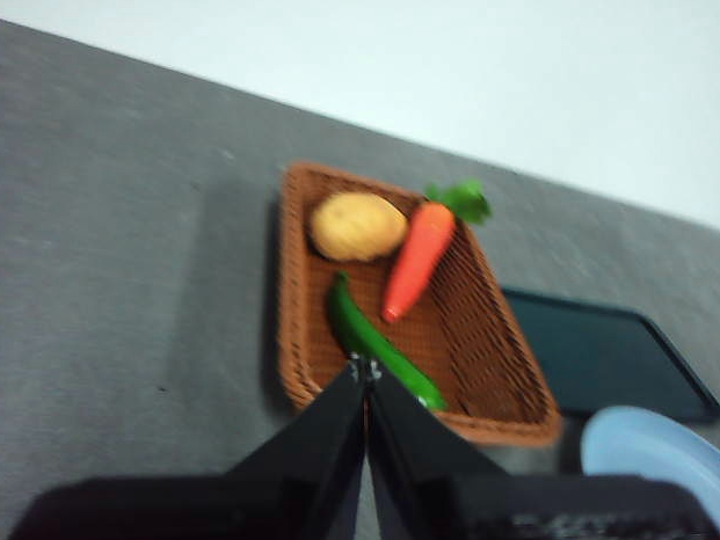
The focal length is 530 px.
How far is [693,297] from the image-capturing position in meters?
0.76

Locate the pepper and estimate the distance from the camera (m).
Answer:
(375, 338), 0.381 m

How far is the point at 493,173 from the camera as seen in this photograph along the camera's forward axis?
0.82 m

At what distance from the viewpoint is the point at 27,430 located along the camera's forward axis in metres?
0.29

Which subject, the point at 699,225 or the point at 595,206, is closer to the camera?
the point at 595,206

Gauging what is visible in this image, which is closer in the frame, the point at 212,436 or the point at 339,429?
the point at 339,429

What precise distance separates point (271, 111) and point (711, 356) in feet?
2.06

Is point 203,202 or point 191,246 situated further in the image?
point 203,202

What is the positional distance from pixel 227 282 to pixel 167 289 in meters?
0.05

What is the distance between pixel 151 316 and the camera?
37.2 centimetres

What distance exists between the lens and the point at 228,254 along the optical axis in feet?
1.47

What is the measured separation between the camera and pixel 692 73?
0.78m

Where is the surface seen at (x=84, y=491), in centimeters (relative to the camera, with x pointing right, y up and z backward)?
(-2.9, -2.3, -5.6)

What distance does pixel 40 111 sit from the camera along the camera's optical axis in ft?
1.67

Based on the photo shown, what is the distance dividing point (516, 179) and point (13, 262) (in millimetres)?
700

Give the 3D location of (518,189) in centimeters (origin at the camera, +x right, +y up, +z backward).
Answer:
(24.7, 12.5, -81.7)

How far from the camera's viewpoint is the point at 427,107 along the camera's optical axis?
0.76m

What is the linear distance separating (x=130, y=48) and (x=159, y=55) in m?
0.03

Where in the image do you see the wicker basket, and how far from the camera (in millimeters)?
[473,350], 425 millimeters
